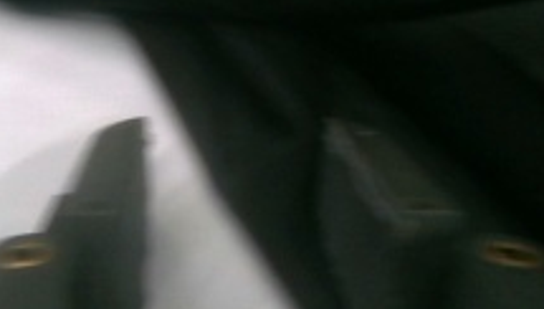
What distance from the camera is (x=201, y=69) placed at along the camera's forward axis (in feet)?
0.438

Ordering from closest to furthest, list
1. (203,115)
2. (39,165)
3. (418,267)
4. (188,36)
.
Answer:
(418,267) → (39,165) → (203,115) → (188,36)

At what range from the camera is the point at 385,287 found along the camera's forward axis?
77mm

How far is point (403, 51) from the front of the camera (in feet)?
0.488

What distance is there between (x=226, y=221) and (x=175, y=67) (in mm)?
45

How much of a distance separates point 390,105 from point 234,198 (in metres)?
0.065

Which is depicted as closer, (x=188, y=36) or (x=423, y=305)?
(x=423, y=305)

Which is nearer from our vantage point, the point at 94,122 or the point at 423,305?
the point at 423,305

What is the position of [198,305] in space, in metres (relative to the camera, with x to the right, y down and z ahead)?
(-0.013, 0.026, 0.096)

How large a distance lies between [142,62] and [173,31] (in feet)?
0.062

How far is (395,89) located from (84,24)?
0.273ft

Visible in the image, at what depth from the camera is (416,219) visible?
7.6 centimetres

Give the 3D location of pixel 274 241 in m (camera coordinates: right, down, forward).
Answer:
(0.000, 0.016, 0.104)

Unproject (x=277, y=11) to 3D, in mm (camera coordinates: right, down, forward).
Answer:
(1, -39, 150)

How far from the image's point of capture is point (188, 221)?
102mm

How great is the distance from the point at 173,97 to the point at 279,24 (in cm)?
4.6

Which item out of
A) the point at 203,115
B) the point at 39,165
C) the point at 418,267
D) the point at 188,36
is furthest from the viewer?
the point at 188,36

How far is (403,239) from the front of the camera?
75 millimetres

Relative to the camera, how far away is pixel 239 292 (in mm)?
99

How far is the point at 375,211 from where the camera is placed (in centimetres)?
8.1

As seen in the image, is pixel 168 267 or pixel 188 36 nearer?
pixel 168 267

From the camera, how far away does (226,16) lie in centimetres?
15.0

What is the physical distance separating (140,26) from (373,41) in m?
0.062
